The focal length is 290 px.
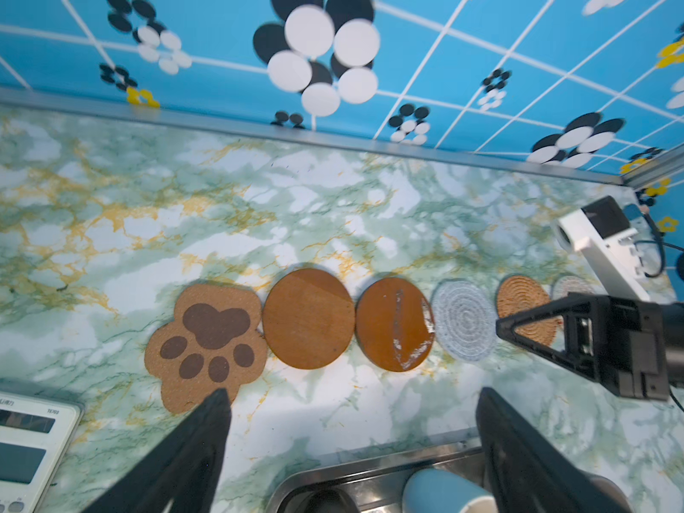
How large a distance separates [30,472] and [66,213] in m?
0.224

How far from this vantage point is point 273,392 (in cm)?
32.7

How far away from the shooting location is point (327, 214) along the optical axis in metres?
0.401

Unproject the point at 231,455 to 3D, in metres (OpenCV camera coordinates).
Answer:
(-0.110, 0.184, 0.303)

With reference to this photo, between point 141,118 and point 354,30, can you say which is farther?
point 141,118

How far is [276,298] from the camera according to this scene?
343mm

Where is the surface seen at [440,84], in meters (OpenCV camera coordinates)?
(0.140, -0.229, 0.391)

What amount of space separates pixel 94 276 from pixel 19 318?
65 mm

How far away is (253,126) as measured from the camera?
0.422 meters

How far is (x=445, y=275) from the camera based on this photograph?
0.421m

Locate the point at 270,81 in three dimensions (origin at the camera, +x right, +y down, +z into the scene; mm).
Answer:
(-95, -220, 375)

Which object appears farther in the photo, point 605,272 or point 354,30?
point 354,30

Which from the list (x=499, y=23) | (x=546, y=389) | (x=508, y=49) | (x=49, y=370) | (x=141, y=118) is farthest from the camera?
(x=546, y=389)

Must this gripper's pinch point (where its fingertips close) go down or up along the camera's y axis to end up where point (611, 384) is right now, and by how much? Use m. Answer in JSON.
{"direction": "down", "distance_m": 0.050}

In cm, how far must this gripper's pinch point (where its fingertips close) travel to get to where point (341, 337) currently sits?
25.5

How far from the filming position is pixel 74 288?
0.308 metres

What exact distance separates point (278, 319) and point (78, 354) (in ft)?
0.626

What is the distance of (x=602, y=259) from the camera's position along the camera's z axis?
247mm

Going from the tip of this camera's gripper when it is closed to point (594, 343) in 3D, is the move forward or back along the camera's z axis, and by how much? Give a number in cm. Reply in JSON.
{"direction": "forward", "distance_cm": 14.1}

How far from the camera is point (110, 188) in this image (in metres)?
0.342

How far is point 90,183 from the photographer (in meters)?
0.337

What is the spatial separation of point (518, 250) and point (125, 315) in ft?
1.791

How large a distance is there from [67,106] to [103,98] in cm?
4.2

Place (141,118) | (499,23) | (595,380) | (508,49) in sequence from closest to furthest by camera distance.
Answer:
(595,380), (499,23), (508,49), (141,118)

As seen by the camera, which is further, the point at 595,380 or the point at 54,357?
the point at 54,357

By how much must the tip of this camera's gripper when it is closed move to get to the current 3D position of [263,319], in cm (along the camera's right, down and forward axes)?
(-9.1, 2.1, 23.6)

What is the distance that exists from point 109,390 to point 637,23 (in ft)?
2.305
